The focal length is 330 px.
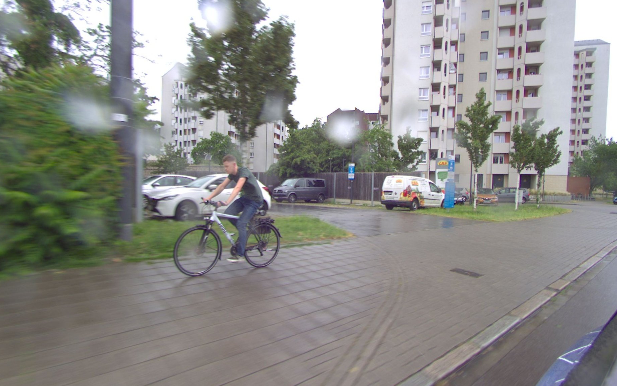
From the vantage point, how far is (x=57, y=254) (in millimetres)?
4713

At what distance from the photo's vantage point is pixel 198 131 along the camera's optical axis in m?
76.8

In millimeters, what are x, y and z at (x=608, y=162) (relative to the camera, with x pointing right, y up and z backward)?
(51561, 5083, -58622)

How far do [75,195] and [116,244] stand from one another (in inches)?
57.2

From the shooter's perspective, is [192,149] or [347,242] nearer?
[347,242]

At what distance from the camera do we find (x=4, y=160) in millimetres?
4377

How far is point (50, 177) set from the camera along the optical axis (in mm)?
4675

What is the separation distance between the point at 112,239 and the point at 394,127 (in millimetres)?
41712

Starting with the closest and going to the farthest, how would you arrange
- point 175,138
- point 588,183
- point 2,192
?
point 2,192, point 588,183, point 175,138

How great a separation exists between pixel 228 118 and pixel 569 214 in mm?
20005

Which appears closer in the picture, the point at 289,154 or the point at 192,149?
the point at 289,154

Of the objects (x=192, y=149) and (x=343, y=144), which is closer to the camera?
(x=343, y=144)

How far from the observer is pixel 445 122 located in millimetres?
41690

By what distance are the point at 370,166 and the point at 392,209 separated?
930 inches

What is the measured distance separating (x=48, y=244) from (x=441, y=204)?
18.4 meters

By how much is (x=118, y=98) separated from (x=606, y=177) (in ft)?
255

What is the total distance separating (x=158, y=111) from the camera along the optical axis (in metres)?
10.6

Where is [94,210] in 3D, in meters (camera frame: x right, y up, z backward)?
(-3.33, -0.27, -5.13)

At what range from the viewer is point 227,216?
16.3ft

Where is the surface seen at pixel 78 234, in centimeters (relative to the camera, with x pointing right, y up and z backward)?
(-342, -59, -490)

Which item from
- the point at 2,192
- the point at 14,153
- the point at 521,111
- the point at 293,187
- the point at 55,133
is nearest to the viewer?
the point at 2,192

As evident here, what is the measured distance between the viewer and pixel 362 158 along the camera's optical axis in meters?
41.4

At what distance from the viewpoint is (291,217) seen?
1123cm
